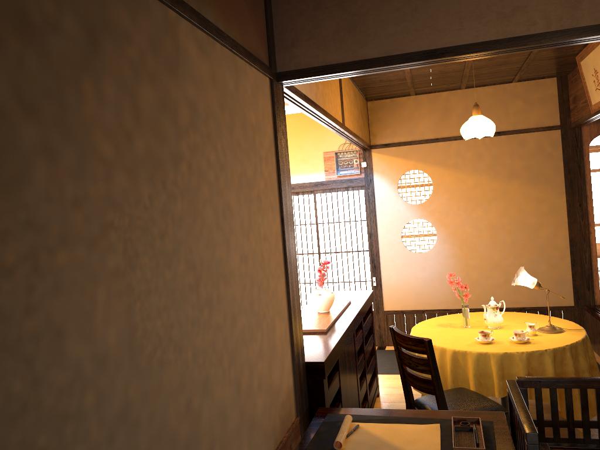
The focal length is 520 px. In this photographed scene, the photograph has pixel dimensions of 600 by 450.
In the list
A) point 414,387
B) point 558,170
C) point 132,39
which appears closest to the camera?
point 132,39

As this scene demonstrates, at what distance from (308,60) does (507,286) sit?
14.7 ft

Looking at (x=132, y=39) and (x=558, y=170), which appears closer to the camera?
(x=132, y=39)

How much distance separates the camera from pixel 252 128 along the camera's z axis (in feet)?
7.46

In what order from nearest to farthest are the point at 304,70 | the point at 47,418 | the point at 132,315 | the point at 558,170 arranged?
1. the point at 47,418
2. the point at 132,315
3. the point at 304,70
4. the point at 558,170

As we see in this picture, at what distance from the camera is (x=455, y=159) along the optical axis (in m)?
6.17

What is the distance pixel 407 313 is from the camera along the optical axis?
6.34 meters

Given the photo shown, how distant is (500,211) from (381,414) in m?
4.18

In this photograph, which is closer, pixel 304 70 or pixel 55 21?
pixel 55 21

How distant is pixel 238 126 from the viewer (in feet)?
6.92

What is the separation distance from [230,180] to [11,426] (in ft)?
3.95

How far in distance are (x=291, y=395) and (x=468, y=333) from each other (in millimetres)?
2107

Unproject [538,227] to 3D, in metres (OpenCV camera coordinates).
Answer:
(2.74, 0.20, 5.95)

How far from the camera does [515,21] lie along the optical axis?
2.37 metres

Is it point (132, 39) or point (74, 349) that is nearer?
point (74, 349)

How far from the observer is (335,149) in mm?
6531

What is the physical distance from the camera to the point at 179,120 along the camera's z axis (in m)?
1.62

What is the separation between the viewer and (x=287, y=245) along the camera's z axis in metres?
2.61

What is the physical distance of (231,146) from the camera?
203 cm

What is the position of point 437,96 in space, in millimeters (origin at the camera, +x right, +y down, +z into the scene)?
(1641, -1349, 6201)

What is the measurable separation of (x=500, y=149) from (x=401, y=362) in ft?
11.6

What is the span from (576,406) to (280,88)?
2921mm

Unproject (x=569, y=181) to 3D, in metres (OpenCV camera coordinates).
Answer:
(3.04, -0.32, 5.85)
